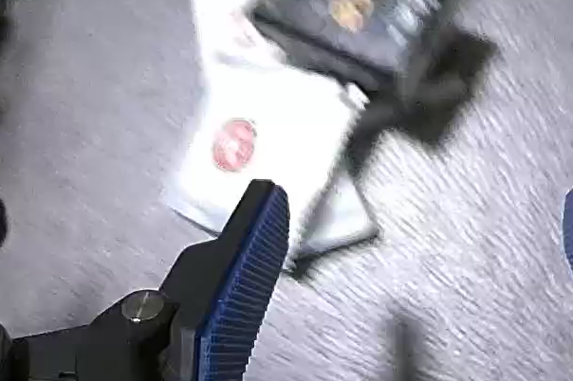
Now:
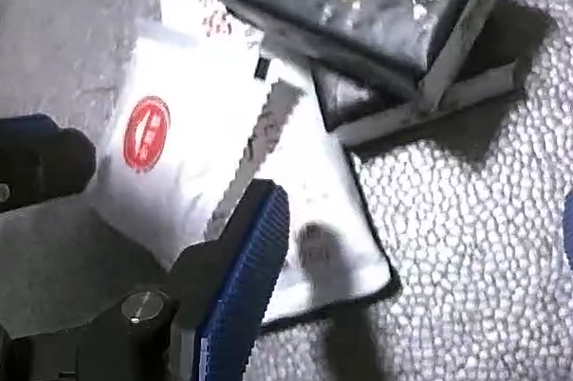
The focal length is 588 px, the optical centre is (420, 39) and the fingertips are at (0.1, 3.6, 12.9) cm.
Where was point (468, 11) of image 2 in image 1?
[431, 39]
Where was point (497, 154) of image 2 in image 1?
[451, 139]
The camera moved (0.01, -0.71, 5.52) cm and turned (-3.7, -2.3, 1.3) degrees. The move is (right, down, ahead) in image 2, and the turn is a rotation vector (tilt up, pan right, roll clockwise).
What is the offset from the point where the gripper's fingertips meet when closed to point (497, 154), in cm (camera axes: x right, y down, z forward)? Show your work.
Match in image 1: (451, 139)
Lens distortion: small
Without the rotation = (451, 139) rotated by (3.7, 2.3, -1.3) degrees = (476, 100)
Parallax in y = 100 - 154 = -54 px
Pixels from centre = 100 - 39 = 61 px
Depth = (focal length * move down - pixels from centre * move ahead) / parallax = (588 * (-0.71) - 61 * 5.52) / (-54) = (-417.48 - 336.72) / (-54) = -754.2 / (-54) = 14.0 cm
Right of the camera = (x - centre x) * depth / focal length = (497 - 420) * 14.0 / 588 = 1.8 cm
Down from the camera = (y - centre y) * depth / focal length = (154 - 39) * 14.0 / 588 = 2.7 cm
Offset = (right, down, depth) - fingertips = (1.8, 2.7, 14.0) - (0.1, 3.6, 12.9) = (1.7, -0.9, 1.1) cm
If I closed now, would that point be between the fingertips? maybe
